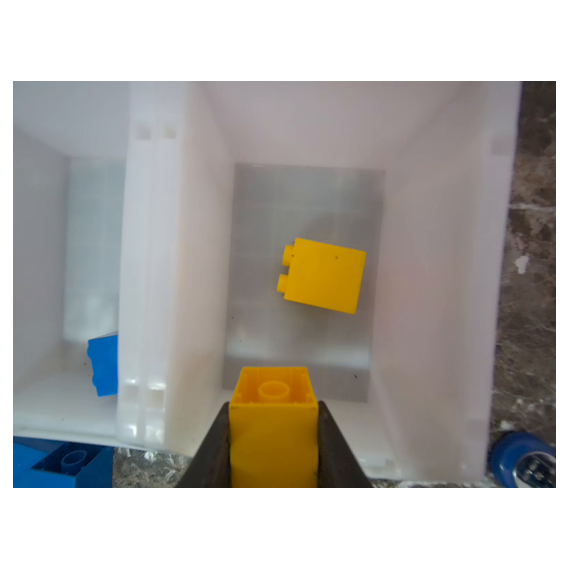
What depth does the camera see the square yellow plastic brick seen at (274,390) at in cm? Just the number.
9.2
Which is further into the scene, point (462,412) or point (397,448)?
point (397,448)
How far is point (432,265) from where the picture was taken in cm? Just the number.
9.8
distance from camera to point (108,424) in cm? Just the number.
11.7
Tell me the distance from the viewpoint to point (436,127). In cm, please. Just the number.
10.0
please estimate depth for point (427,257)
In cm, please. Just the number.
10.2
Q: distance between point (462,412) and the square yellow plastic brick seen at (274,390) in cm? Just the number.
6.6
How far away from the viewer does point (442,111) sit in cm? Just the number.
9.7
